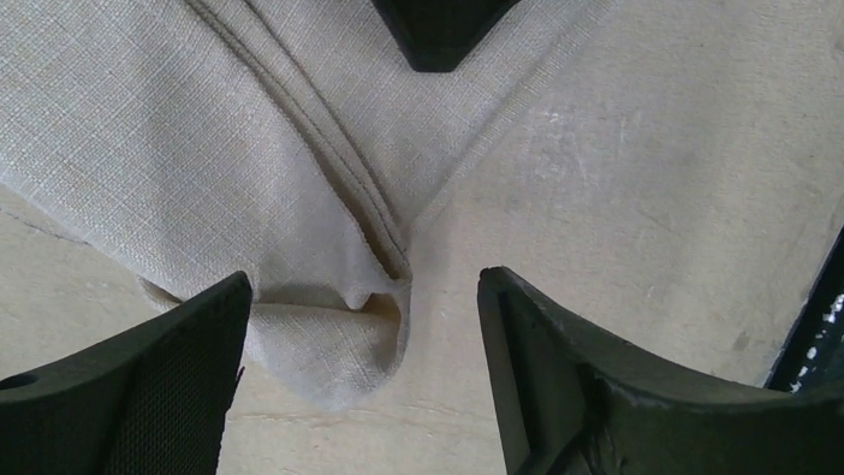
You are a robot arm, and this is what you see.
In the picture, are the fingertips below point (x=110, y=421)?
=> Nope.
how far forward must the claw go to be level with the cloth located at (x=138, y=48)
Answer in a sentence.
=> The forward offset of the cloth located at (x=138, y=48) from the gripper's fingertips along the tool axis is 1.8 in.
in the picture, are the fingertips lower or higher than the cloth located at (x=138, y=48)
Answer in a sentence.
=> The fingertips are lower in the picture.
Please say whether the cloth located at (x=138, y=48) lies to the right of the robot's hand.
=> nope
